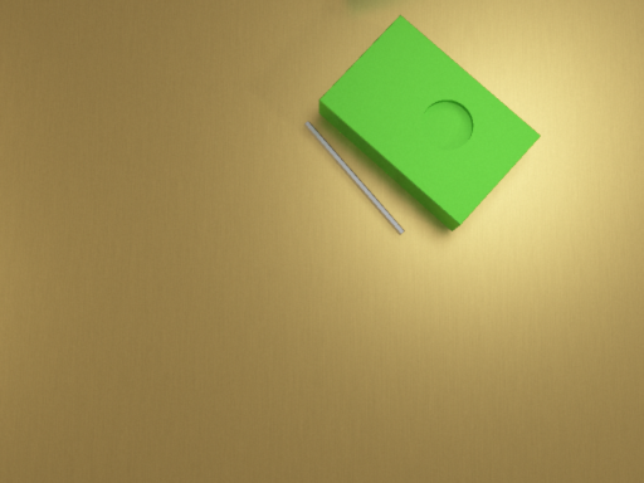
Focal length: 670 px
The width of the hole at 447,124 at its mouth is 3 cm.
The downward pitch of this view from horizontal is 83 deg.
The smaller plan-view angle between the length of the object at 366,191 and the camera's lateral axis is 50 deg.
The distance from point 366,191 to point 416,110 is 5 cm.
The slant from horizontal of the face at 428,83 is 0 deg.
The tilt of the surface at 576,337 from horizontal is 0 deg.
